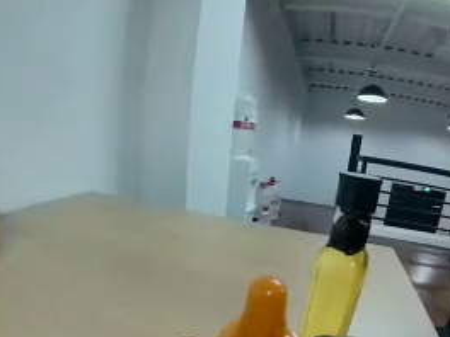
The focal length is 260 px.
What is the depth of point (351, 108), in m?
4.445
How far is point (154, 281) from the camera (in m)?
0.380
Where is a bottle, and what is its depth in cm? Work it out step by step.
Location: (336, 283)
Edges: (312, 277), (360, 289)
Size in pixels = sqrt((360 - 312)^2 + (289 - 277)^2) = 49 px
Physical size ≈ 4.0 cm
Depth = focal length * physical size / size in pixels = 260 * 4.0 / 49 = 21.2 cm
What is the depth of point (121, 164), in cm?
101.5
